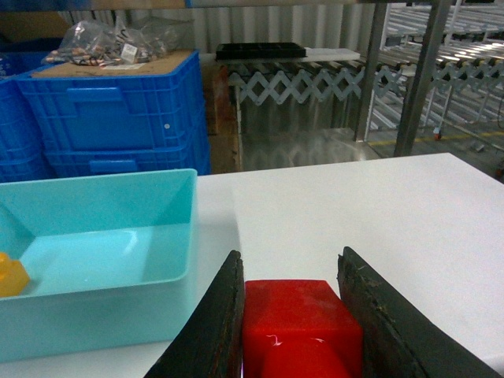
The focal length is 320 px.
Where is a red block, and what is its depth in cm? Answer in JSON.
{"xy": [301, 326], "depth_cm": 7.8}
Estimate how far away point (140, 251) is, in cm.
48.2
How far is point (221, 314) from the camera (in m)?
0.070
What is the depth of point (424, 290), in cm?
42.6
